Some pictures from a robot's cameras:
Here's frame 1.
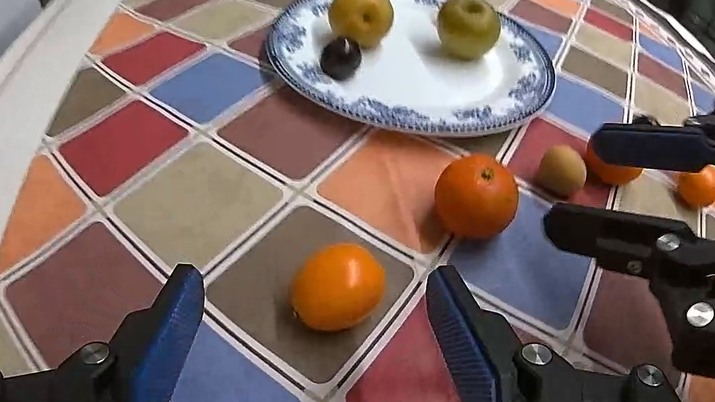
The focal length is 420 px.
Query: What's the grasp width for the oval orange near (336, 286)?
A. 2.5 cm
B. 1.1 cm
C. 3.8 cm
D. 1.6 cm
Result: C
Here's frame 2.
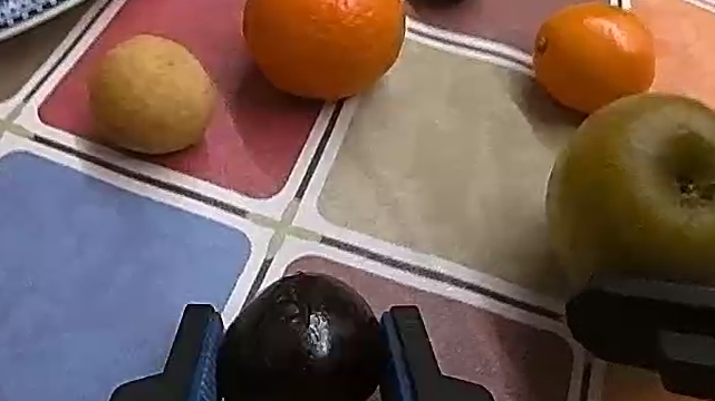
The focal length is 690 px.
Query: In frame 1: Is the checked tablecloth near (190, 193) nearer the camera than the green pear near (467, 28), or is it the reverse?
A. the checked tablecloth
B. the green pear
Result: A
